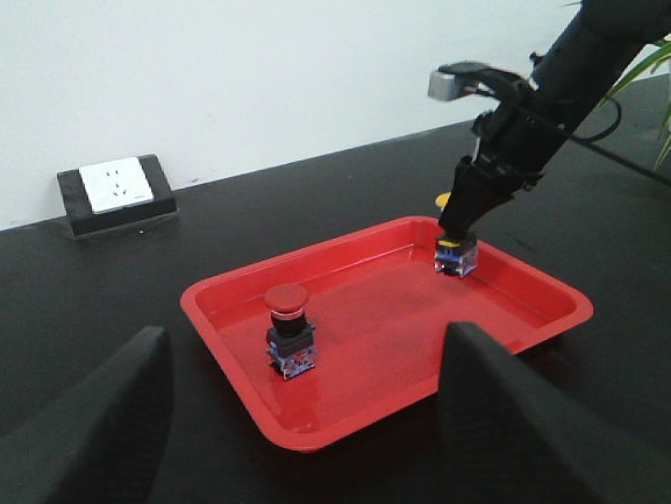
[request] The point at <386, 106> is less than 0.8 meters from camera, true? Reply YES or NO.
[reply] NO
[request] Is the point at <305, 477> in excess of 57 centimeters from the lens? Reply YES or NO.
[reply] NO
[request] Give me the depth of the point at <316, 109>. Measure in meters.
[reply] 1.011 meters
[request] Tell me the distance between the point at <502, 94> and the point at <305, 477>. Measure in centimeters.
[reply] 33.8 centimeters
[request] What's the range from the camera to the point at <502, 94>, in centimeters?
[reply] 47.8 centimeters
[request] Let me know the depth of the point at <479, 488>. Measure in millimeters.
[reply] 103 millimeters
